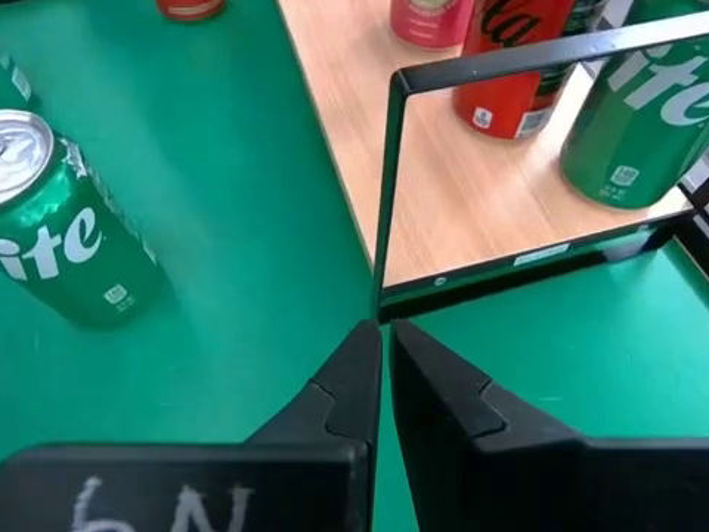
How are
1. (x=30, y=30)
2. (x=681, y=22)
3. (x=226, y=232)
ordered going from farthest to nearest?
(x=30, y=30)
(x=226, y=232)
(x=681, y=22)

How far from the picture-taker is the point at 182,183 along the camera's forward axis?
0.346 metres

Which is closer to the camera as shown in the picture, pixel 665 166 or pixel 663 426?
pixel 665 166

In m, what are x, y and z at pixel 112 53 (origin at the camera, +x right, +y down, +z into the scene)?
(-0.214, -0.187, 0.418)

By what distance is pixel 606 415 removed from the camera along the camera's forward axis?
268 millimetres

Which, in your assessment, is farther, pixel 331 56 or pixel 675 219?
pixel 331 56

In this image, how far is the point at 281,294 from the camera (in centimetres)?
30.4

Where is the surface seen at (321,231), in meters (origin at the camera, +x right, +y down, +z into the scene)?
(-0.023, -0.024, 0.327)

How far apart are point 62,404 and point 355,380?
26.2 cm

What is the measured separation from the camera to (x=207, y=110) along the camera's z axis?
1.256 ft

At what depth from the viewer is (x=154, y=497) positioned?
1.38 inches

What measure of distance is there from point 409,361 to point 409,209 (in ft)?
0.670

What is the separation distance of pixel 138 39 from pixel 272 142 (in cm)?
18.3

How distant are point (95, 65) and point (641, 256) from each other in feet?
1.498

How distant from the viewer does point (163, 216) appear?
333 mm

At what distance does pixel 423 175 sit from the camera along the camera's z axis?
295 mm

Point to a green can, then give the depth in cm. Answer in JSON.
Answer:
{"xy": [27, 222], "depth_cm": 19.9}

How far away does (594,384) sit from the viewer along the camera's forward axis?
27.7 cm
